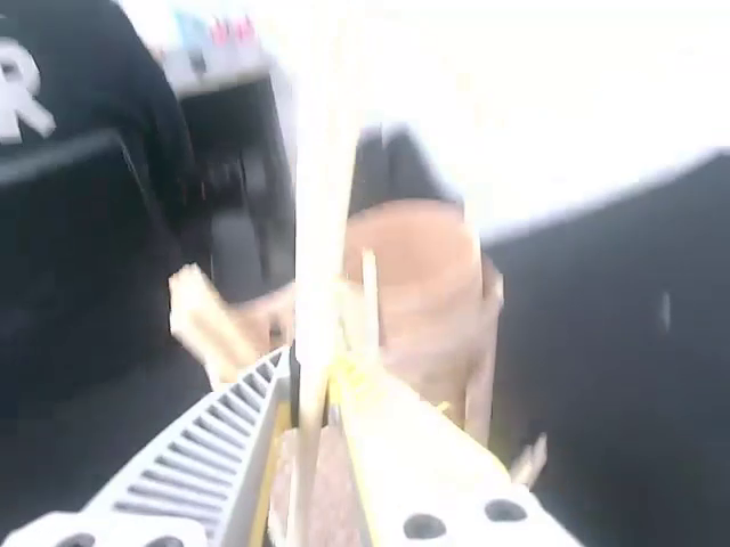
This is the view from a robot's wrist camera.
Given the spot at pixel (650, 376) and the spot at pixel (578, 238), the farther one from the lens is the spot at pixel (578, 238).
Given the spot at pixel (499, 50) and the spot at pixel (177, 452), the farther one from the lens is the spot at pixel (499, 50).
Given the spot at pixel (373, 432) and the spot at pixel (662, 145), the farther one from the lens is the spot at pixel (662, 145).
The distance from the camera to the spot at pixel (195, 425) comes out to 9.3 cm.
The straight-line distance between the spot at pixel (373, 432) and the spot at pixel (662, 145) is 71.2 cm.
